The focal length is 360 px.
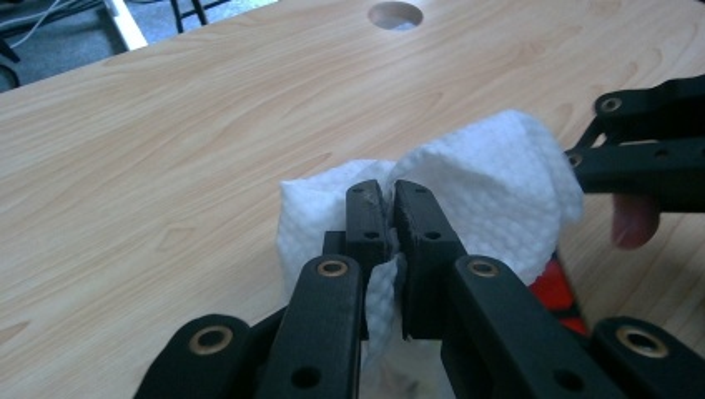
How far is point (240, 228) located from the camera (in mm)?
199

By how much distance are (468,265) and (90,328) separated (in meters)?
0.183

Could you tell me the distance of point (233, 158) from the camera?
0.748 ft

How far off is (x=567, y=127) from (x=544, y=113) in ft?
0.058

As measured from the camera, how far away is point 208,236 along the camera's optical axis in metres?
0.196

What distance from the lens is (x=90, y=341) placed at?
165 mm

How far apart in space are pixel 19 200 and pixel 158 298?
4.60 inches

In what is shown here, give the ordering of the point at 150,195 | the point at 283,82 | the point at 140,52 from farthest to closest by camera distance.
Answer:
the point at 140,52 → the point at 283,82 → the point at 150,195

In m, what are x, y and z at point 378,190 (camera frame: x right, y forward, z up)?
(0.008, 0.102, 0.002)

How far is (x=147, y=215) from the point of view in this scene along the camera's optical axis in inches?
8.05

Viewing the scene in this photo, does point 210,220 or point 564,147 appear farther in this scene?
point 564,147

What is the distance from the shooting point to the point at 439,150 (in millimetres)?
96

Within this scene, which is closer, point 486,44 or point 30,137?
point 30,137

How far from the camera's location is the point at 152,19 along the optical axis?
1.396 metres

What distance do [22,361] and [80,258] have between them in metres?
0.050

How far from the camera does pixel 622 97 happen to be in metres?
0.119

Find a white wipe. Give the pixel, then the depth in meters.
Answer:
(489,187), 0.092 meters

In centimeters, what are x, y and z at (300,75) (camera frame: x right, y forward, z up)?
(-3.9, 27.5, 9.5)
